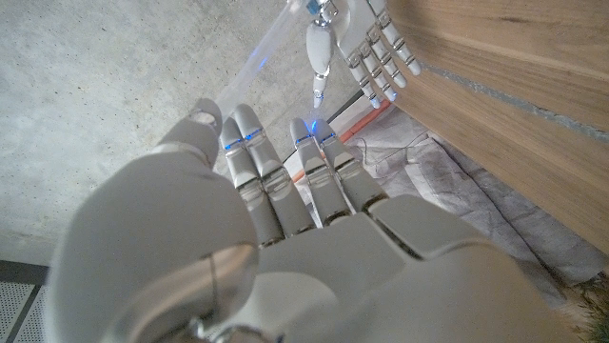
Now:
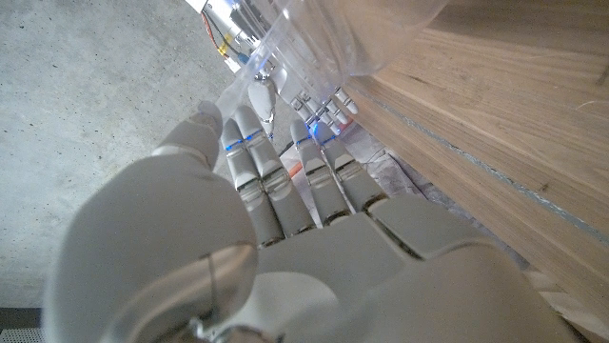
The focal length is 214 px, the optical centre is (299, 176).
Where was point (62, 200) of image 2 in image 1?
[101, 166]
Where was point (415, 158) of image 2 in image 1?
[469, 138]
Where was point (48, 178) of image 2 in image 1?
[89, 143]
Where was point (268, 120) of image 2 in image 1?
[323, 75]
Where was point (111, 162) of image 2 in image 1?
[147, 132]
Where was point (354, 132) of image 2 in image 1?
[392, 116]
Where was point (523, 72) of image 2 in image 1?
out of view
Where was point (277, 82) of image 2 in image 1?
[337, 31]
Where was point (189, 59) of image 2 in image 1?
[229, 30]
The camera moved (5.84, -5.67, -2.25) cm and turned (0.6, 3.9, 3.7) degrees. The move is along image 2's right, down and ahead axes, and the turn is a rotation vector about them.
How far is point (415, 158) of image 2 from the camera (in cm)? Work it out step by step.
Match in image 1: (469, 138)
Lens distortion: small
With the camera's turn undone = (469, 138) rotated by (-0.6, -3.9, -3.7) degrees = (444, 132)
Parallax in x = 444 − 415 = 29 px
Pixels from centre = 444 − 299 = 145 px
Depth = (focal length × move right − pixels from centre × move ahead) ÷ parallax = (214 × 5.84 − 145 × (-2.25)) ÷ 29 = (1249.76 − (-326.25)) ÷ 29 = 1576.01 ÷ 29 = 54.3 cm
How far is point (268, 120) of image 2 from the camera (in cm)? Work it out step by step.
Match in image 1: (323, 75)
Lens distortion: small, but non-square pixels can throw off triangulation
Depth by eye ≈ 36.1 cm
